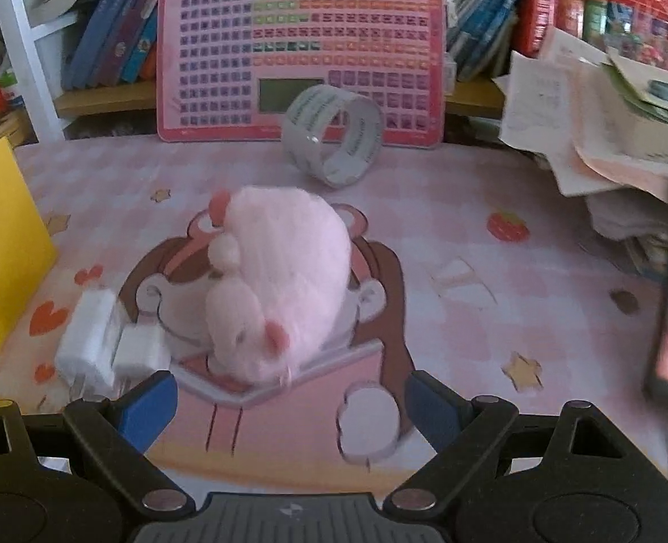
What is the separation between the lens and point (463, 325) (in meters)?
0.256

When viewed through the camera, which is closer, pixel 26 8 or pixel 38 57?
pixel 26 8

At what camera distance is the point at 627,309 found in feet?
0.853

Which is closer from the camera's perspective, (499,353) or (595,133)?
(499,353)

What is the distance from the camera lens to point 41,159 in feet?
1.481

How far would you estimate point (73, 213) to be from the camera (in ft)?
1.153

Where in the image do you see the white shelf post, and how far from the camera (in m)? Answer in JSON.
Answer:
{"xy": [19, 23], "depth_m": 0.366}

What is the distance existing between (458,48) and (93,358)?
48.4cm

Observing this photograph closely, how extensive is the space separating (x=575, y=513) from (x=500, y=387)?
0.609ft

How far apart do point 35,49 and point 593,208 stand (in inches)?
25.99

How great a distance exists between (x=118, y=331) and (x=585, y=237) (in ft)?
1.176

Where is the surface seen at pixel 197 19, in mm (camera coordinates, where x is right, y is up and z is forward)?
(-143, 281, 393)

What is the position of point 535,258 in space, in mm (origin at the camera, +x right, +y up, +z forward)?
(155, 10, 300)

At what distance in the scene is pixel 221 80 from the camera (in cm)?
41.6

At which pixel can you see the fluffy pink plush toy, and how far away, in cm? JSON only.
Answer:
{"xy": [280, 284], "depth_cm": 20.1}

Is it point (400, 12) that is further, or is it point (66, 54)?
point (66, 54)

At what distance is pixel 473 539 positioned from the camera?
0.047 meters

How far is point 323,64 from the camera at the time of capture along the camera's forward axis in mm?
400

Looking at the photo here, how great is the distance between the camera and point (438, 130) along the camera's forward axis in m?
0.410
